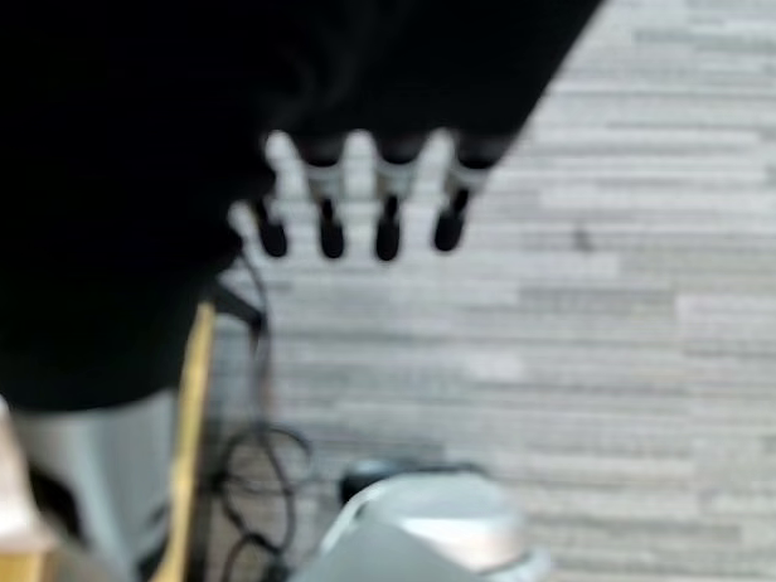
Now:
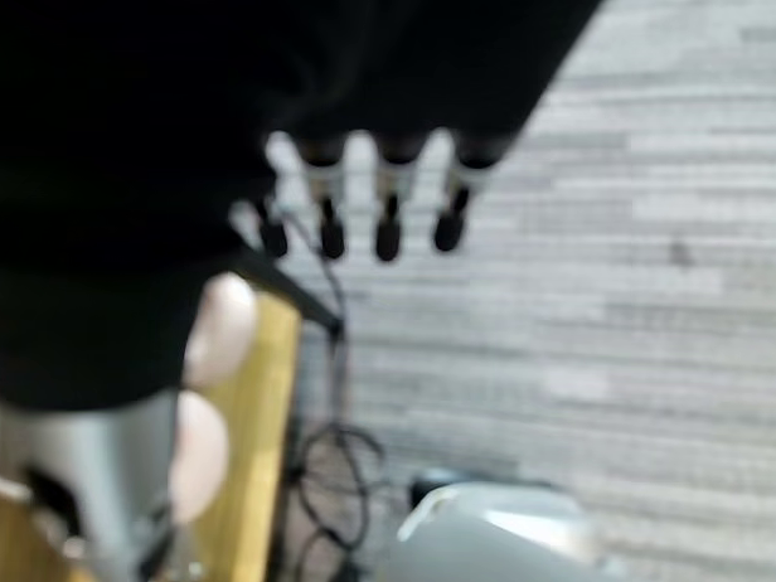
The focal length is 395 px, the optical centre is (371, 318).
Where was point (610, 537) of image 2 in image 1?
[530, 510]
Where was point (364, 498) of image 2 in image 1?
[290, 497]
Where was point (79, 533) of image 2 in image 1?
on the gripper
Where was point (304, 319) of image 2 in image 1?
[218, 313]
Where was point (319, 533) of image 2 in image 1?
[245, 539]
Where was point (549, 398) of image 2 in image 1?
[471, 382]
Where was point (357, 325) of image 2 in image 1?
[280, 319]
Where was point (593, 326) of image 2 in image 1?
[509, 311]
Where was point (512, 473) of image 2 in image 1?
[438, 456]
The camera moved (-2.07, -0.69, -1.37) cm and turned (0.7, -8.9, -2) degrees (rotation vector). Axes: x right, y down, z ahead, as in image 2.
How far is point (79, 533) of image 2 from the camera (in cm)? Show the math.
In image 1: it moves with the camera, so can't triangulate
Depth ≈ 10.0 cm
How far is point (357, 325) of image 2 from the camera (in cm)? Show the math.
In image 1: (280, 319)
Lens distortion: small
With the camera's turn undone = (280, 319) rotated by (-0.7, 8.9, 2) degrees = (343, 322)
Parallax in x = 343 - 357 = -14 px
Pixels from centre = 343 - 371 = -28 px
Depth = (focal length * move right - pixels from centre * move ahead) / parallax = (395 * (-2.07) - (-28) * (-1.37)) / (-14) = (-817.65 - 38.36) / (-14) = -856.01 / (-14) = 61.1 cm
